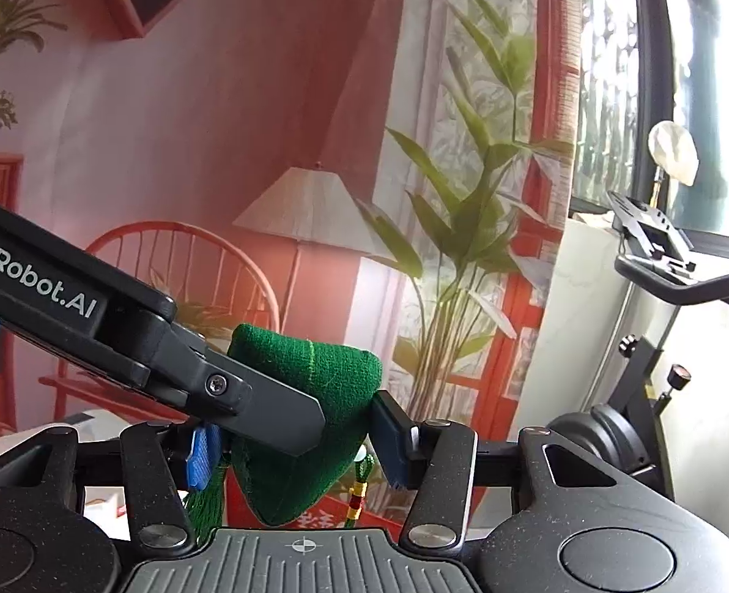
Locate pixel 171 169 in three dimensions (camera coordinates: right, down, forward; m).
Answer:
(-0.324, -0.218, 0.710)

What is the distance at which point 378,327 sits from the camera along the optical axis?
0.815m

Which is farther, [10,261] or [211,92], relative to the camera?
[211,92]

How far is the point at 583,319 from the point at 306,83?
3.279ft

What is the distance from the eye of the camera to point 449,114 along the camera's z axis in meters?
0.764

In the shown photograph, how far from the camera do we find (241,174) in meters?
0.731

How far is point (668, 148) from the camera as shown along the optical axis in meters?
1.120

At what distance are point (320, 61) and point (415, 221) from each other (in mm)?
324

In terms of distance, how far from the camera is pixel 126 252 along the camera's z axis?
0.725m

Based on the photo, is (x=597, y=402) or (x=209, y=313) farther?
(x=597, y=402)

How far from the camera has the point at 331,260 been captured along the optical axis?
0.782m

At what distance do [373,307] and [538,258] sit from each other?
33.5cm

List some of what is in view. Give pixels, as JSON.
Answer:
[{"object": "beaded cord", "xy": [360, 486]}]

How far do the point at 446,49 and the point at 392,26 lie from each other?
0.348ft

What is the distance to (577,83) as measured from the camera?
2.596 ft

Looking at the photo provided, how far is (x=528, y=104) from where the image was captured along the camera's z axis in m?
0.783

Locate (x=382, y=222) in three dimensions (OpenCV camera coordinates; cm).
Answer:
(3.2, -12.6, 78.1)

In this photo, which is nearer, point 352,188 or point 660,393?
point 352,188
